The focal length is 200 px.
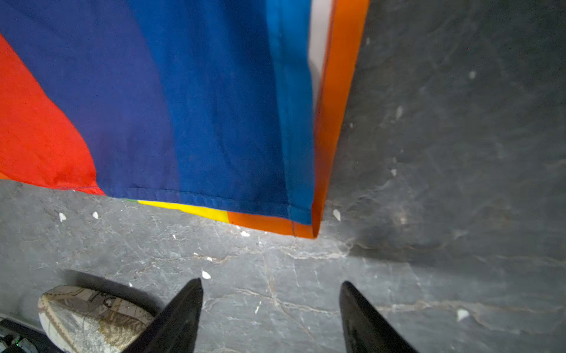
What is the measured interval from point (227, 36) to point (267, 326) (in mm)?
176

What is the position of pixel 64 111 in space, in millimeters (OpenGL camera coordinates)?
(-133, 39, -127)

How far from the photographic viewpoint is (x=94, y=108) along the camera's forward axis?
11.7cm

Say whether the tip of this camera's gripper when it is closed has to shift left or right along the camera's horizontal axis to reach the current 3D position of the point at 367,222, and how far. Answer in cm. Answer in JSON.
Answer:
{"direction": "right", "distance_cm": 5.0}

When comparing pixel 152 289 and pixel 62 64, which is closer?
pixel 62 64

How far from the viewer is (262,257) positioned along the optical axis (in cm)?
13.1

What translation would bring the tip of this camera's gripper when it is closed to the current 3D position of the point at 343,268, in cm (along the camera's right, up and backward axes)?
(4.2, 0.0, -2.0)

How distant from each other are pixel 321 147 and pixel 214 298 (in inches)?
5.63

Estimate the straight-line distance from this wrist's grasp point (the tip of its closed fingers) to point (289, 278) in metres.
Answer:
0.039

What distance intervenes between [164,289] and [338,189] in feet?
0.572

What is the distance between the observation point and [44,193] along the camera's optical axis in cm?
18.8

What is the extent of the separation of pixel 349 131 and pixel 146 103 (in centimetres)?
10.4

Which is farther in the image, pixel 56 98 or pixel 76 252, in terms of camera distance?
pixel 76 252

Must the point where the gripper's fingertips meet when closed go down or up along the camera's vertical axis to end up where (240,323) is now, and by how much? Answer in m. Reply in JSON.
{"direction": "down", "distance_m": 0.061}

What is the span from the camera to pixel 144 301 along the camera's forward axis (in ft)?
0.637

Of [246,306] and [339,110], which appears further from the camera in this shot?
[246,306]

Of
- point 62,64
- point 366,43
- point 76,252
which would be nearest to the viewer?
point 366,43

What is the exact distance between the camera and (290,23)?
0.077 m

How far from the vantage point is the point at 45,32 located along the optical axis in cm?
10.9

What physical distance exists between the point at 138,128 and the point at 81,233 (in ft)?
0.503

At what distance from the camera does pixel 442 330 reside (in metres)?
0.108

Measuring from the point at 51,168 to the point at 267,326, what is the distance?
7.81 inches

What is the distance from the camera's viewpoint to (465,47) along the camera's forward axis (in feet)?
0.232

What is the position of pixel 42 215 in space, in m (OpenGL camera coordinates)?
(-0.234, -0.037, -0.202)

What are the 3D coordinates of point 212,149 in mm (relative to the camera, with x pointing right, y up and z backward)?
(-31, 13, -104)

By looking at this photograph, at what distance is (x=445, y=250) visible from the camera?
0.310 feet

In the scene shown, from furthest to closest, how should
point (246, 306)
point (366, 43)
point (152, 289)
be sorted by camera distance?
point (152, 289) → point (246, 306) → point (366, 43)
